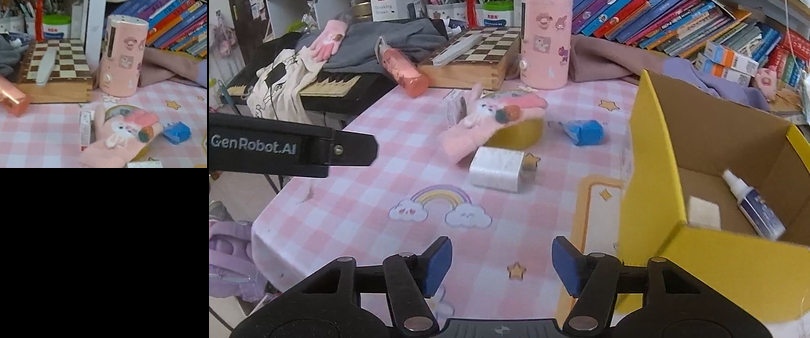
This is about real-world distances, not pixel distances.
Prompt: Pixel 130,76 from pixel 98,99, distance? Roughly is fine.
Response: Best guess: 8 cm.

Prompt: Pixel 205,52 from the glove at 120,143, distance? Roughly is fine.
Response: Best guess: 55 cm.

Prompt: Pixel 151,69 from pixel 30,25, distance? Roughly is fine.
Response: Best guess: 42 cm.

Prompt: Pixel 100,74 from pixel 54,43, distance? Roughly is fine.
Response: Best guess: 19 cm.

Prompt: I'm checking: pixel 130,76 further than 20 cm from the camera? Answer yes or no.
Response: yes

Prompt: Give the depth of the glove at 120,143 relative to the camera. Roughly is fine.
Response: The glove at 120,143 sits about 29 cm away.

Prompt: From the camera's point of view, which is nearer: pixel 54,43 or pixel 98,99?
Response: Pixel 98,99.

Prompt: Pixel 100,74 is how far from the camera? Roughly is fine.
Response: It's roughly 48 cm from the lens.

